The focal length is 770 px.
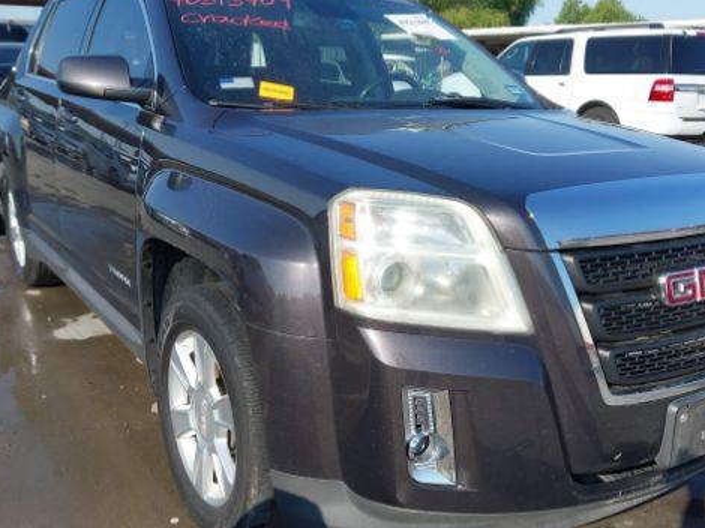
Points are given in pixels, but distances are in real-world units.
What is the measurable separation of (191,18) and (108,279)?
1.13 m

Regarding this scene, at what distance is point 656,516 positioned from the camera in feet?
8.82

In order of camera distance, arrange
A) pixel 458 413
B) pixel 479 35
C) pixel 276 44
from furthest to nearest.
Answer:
1. pixel 479 35
2. pixel 276 44
3. pixel 458 413

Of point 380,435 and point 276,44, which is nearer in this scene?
point 380,435

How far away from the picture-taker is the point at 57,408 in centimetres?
355

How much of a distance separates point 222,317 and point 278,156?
48 cm

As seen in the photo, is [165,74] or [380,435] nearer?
[380,435]

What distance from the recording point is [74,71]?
288cm

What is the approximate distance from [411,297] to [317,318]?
0.24 meters

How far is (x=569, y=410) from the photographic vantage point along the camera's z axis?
1865 millimetres

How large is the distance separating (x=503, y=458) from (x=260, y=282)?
746 mm

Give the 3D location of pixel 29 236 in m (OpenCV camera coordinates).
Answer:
(-1.90, -0.16, 4.66)

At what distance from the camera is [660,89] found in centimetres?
1096

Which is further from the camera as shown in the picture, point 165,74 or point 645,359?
point 165,74

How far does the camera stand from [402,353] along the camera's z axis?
70.8 inches

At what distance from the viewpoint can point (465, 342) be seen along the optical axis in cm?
182

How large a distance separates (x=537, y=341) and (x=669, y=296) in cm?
42

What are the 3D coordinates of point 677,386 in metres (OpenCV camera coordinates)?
(0.87, 0.33, 2.03)

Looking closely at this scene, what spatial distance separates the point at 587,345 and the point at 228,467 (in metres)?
1.17

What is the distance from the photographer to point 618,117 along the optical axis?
11.6 metres

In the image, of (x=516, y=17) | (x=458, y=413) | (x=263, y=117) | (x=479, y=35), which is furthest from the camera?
(x=516, y=17)

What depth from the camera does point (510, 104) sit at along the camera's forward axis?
329 centimetres

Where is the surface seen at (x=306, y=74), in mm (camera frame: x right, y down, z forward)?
(-173, -725, 2983)
